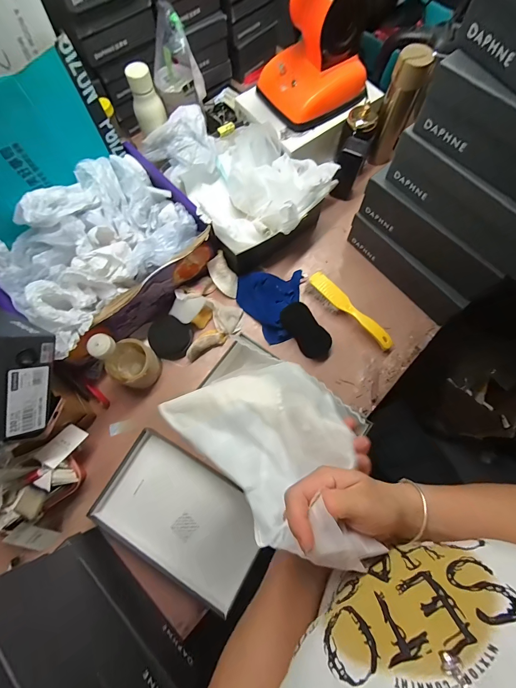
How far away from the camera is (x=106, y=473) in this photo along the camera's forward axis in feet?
2.119

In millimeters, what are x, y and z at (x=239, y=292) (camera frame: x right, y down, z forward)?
(-41, -119, 710)

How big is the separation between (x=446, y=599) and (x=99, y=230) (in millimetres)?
676

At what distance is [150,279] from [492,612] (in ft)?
1.989

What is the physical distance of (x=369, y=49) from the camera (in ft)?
2.456

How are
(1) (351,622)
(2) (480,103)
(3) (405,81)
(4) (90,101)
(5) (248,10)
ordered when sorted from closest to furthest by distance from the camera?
1. (1) (351,622)
2. (2) (480,103)
3. (4) (90,101)
4. (3) (405,81)
5. (5) (248,10)

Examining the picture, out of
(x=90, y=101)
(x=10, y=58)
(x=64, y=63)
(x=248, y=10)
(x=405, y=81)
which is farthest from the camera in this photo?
(x=248, y=10)

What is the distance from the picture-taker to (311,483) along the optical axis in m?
0.263

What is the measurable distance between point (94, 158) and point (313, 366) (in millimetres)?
625

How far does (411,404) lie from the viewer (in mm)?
1201

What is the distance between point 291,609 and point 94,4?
1049 millimetres

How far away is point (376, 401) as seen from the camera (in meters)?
0.647

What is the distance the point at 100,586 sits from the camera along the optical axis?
0.491 metres

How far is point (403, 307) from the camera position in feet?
2.306

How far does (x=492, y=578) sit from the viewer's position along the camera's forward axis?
0.217 metres

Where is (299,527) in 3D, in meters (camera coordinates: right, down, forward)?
(0.033, 0.143, 0.242)

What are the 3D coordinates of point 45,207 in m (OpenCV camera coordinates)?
(-0.369, -0.237, 0.537)

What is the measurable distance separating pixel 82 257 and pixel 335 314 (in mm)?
519

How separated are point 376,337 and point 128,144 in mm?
671

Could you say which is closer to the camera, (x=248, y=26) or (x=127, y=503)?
(x=127, y=503)

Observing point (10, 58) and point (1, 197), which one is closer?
point (10, 58)

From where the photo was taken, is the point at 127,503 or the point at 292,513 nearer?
the point at 292,513

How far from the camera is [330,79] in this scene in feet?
2.202
